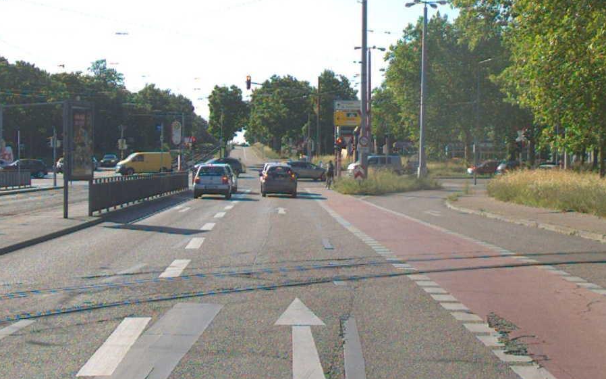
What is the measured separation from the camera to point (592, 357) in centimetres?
870

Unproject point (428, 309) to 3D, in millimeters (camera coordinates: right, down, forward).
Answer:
(1288, 1170, 11190)

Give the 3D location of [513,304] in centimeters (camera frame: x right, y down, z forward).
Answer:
(227, 117, 1179)

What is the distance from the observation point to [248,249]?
61.9 feet

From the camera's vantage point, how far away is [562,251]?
19.0 m

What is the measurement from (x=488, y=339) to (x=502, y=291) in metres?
3.66

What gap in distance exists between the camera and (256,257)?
56.4 ft

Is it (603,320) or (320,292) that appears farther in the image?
(320,292)

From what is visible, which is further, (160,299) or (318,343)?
(160,299)

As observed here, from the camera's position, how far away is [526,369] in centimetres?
816

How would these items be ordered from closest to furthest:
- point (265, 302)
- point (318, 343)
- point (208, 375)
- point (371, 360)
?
point (208, 375), point (371, 360), point (318, 343), point (265, 302)

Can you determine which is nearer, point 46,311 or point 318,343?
point 318,343

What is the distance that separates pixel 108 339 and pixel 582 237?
15.5 metres

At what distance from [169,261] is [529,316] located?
7.00m

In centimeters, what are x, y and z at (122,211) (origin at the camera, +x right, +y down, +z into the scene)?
(-526, 62, 3179)

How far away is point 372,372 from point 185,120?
5332cm

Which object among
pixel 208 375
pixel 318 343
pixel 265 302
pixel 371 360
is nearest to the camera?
pixel 208 375

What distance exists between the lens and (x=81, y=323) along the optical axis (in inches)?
397

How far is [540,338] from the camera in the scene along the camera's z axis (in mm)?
9641

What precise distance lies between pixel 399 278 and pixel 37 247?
26.8ft

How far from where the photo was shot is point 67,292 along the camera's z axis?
12.3 meters

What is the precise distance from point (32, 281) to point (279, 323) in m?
4.59

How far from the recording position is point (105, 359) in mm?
8342
